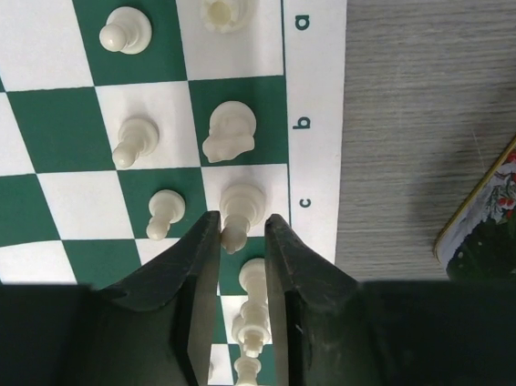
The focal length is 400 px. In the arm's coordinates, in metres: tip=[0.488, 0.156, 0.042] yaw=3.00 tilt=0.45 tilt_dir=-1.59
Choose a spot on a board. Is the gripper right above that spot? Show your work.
Board: at (4, 204)
Spot straight below the gripper: (240, 212)
Offset right in the image ≈ -0.112 m
Offset up in the image ≈ -0.011 m (measured in the arm's xy plane; from this camera angle, the point appears above the landing spot)
Image right, in the arm's axes = (cos(yaw), sin(yaw)) = (cos(3.00), sin(3.00)) = (-0.990, 0.141)
Image up, in the arm's axes = (-sin(yaw), cos(yaw)) = (-0.141, -0.990)
Move = offset right × image right + offset up × image up = -0.112 × (-0.990, 0.141) + (-0.011) × (-0.141, -0.990) = (0.112, -0.005) m
New position = tip + move = (0.488, 0.156) + (0.112, -0.005) = (0.600, 0.151) m
Length of the move = √(0.112² + (-0.005)²) = 0.112 m
Lined up (within 0.02 m)? 0.112 ≥ 0.02, so no
